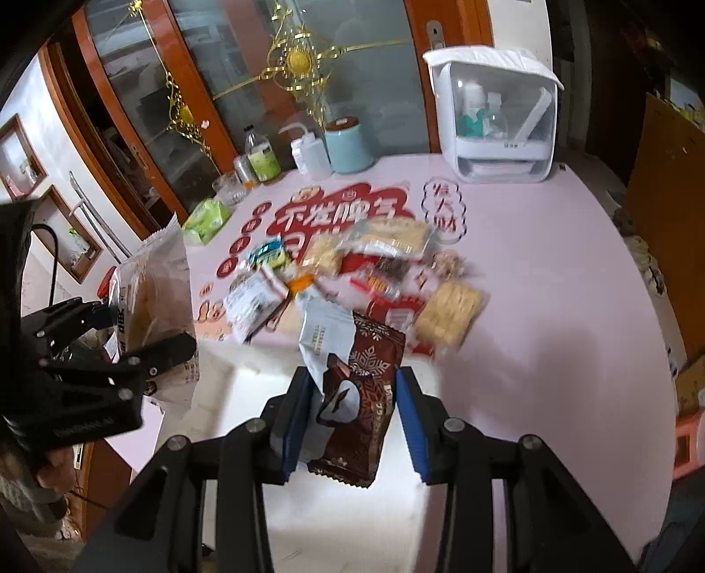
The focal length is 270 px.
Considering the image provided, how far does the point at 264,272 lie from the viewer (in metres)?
0.432

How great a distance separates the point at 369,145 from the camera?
0.600 m

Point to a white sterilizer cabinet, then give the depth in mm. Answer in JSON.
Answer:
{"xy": [498, 118], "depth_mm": 382}

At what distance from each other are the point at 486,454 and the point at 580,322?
0.363 metres

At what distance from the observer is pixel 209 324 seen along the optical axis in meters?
0.445

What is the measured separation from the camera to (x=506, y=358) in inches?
11.51

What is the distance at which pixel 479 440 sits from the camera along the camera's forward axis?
0.221 feet

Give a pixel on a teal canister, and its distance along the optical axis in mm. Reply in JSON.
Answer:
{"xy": [347, 147], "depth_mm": 572}

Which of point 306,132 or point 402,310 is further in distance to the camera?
point 306,132

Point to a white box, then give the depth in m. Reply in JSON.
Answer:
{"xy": [344, 519], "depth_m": 0.227}

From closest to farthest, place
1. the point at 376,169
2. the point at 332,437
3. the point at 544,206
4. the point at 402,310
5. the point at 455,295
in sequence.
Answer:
1. the point at 332,437
2. the point at 455,295
3. the point at 402,310
4. the point at 544,206
5. the point at 376,169

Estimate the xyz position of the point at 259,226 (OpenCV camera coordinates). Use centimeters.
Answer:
(-21.9, -18.0, 58.7)

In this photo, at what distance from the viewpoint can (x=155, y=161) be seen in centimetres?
77.6

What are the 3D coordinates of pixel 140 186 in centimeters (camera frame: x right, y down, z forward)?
(-114.6, -62.9, 100.8)

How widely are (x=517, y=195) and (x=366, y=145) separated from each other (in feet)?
1.239

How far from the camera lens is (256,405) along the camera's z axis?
33.3 cm

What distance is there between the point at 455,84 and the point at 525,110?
0.504ft

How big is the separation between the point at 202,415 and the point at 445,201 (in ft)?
1.855

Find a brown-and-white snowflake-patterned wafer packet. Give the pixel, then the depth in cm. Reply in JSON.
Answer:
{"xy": [357, 388], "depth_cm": 11.3}

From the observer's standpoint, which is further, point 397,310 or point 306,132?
point 306,132

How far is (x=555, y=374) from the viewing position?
0.259m
